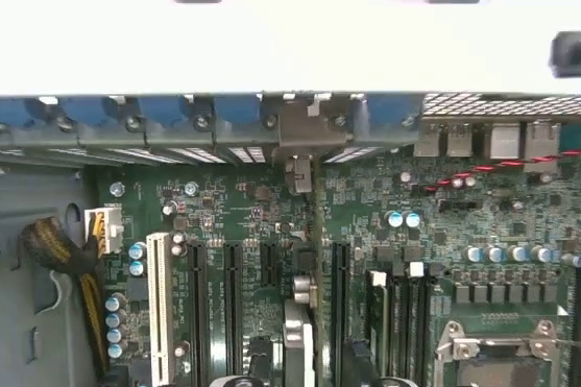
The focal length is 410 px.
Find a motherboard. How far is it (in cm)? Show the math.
Location: (425, 267)
Endpoints: (107, 322), (574, 291)
Apparent size = √((574 - 107)² + (322 - 291)²) = 468 px
Real size ≈ 27.3 cm
Depth = focal length · real size / apparent size = 410 · 27.3 / 468 = 23.9 cm
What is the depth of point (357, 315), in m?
0.240
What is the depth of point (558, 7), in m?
0.081
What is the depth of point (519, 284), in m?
0.239
